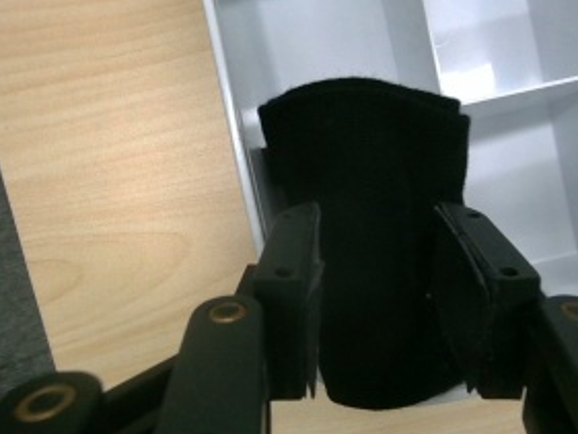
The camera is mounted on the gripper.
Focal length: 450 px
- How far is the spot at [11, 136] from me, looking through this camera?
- 7.9 in
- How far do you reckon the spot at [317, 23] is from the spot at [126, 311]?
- 5.8 in
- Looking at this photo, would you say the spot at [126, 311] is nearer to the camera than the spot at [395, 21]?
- nope
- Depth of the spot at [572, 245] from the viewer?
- 7.2 in
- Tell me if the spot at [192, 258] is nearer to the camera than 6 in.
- nope
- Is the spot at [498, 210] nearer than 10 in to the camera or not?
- yep
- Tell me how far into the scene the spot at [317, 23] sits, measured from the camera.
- 7.4 in
